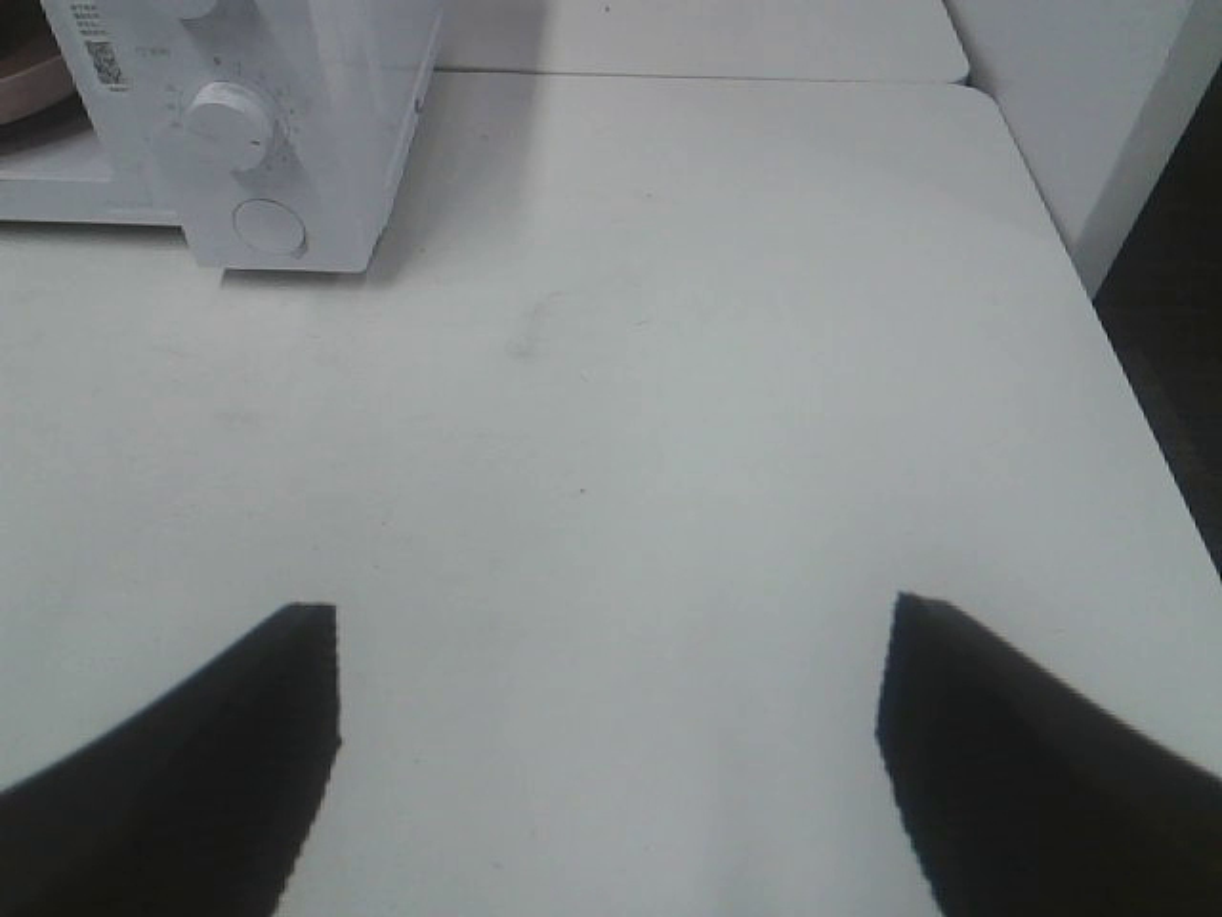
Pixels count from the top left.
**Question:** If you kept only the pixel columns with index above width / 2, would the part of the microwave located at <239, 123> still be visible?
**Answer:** no

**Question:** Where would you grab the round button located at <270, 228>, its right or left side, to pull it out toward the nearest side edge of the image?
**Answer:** left

